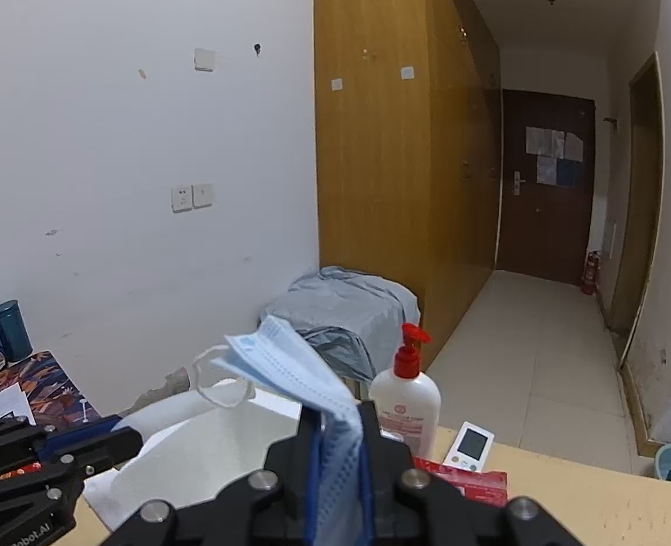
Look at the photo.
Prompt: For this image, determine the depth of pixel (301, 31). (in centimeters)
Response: 148.5 centimeters

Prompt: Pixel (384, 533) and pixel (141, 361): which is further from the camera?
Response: Pixel (141, 361)

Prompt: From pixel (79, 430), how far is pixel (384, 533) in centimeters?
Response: 17.5 centimeters

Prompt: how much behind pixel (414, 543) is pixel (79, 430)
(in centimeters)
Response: 8.6 centimeters

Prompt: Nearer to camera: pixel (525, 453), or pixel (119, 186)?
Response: Pixel (525, 453)

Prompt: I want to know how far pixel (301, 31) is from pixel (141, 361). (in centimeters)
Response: 164.0 centimeters

